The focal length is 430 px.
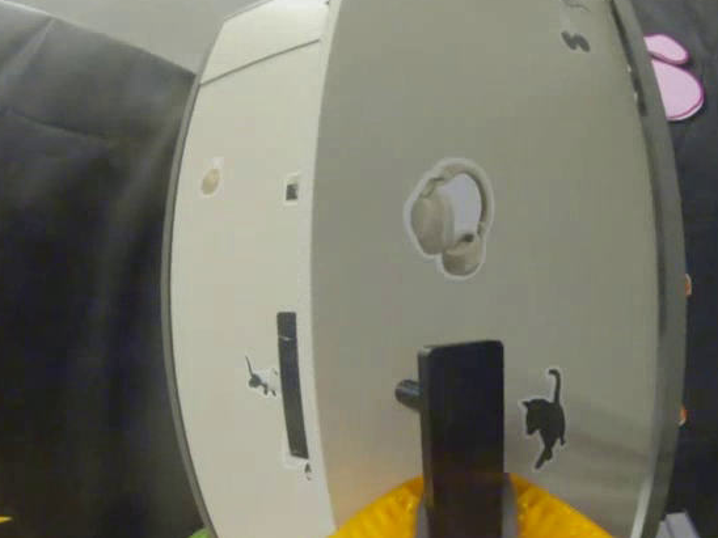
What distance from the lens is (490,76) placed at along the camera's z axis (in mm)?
150

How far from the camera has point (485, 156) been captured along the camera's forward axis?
0.474 feet

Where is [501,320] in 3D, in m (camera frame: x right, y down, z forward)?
(0.048, 0.020, 0.137)

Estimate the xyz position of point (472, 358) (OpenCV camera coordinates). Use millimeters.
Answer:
(29, 26, 104)

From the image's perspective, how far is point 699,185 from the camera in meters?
0.472

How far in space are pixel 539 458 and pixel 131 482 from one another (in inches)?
24.38

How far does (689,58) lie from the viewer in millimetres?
478

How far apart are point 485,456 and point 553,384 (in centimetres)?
5.2

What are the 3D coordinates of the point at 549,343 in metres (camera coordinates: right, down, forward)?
(0.069, 0.031, 0.139)

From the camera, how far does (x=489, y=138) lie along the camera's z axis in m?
0.146

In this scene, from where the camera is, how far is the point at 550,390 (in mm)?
136

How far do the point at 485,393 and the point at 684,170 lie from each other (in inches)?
24.77

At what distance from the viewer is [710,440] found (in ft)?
1.482

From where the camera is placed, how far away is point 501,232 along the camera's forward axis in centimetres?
14.2

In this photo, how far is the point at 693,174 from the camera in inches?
18.77

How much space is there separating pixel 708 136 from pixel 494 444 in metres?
0.683

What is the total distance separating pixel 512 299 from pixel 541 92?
10.2 centimetres
